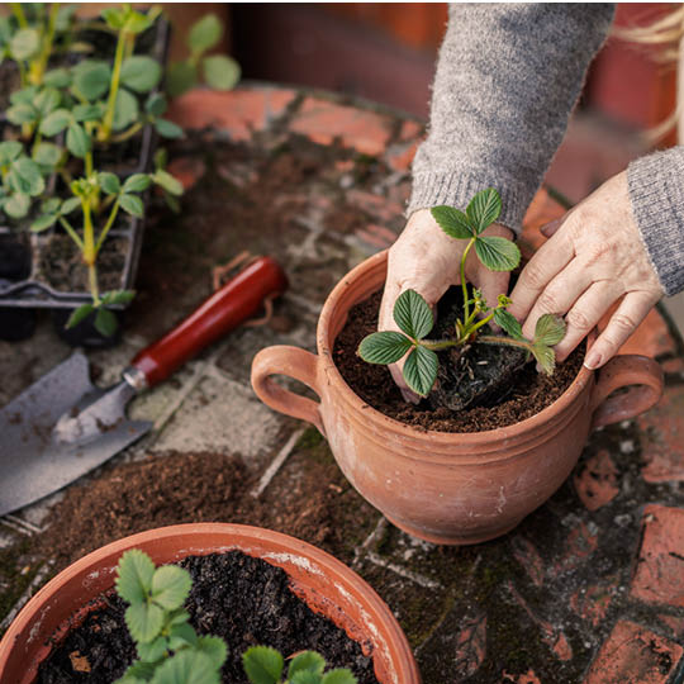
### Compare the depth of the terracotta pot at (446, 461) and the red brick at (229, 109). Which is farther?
the red brick

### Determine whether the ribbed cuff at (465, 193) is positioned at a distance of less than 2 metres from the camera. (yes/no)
yes

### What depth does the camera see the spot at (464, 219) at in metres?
0.88 metres

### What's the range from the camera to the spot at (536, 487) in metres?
0.90 metres

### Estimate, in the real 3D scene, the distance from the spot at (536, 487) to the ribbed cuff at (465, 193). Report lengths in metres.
0.23 metres

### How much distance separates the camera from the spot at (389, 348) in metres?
0.86 metres

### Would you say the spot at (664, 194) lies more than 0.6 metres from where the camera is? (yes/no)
yes

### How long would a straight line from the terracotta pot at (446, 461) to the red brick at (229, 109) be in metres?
0.60 metres

